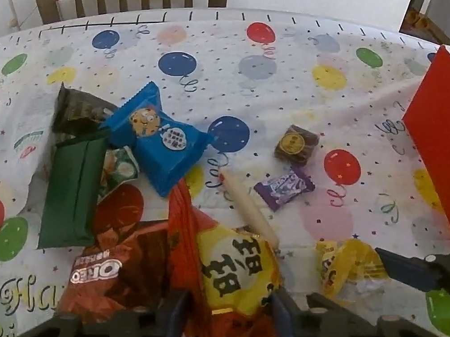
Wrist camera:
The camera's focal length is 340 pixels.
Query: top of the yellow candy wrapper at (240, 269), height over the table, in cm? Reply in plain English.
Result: It reaches 7.6cm.
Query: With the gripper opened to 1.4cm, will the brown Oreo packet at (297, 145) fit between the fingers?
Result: No
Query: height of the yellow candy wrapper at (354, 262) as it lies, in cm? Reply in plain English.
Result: It's 4.2cm tall.
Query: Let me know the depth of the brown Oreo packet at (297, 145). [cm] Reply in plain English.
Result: About 26.4cm.
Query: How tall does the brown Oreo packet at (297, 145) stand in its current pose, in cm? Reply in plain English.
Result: Its top is 2.5cm up.
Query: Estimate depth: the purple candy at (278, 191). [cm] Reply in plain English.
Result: Roughly 25.8cm.
